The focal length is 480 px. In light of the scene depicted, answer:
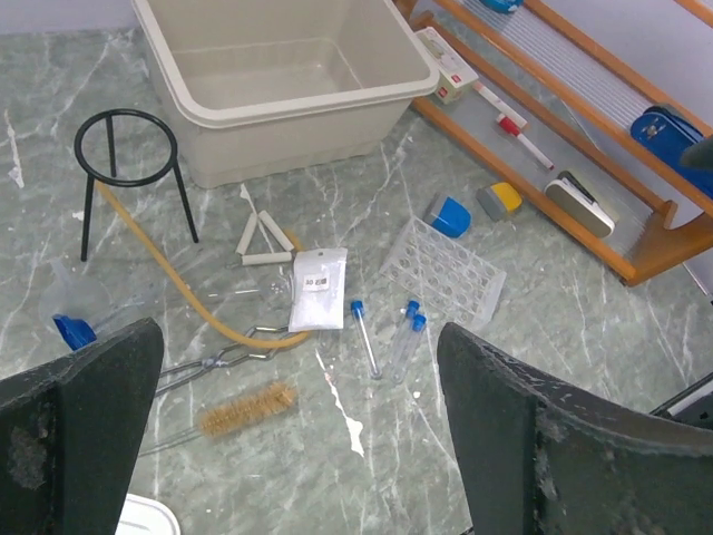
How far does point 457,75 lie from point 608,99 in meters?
0.20

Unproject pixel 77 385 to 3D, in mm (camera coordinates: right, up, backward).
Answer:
(-56, -24, -92)

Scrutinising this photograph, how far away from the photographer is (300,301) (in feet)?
1.64

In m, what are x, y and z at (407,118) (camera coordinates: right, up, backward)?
(0.072, 0.215, -0.705)

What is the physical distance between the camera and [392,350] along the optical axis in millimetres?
530

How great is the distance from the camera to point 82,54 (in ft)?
1.85

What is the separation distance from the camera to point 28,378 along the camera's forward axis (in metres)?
0.09

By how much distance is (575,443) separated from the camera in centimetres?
7.1

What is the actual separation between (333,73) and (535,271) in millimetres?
386

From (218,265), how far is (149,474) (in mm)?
211

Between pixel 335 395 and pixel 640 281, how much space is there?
0.46m

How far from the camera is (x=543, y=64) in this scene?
1.953 ft

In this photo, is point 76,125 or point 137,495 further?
point 76,125

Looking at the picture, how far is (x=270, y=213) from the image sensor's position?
1.821ft

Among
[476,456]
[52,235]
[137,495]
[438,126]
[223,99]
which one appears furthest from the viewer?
[438,126]

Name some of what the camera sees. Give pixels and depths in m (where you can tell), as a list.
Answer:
- clear well tray [441, 271]
- blue block [451, 215]: 0.620 m
- tripod ring [127, 146]

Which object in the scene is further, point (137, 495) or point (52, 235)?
point (52, 235)

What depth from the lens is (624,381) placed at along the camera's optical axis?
24.44 inches
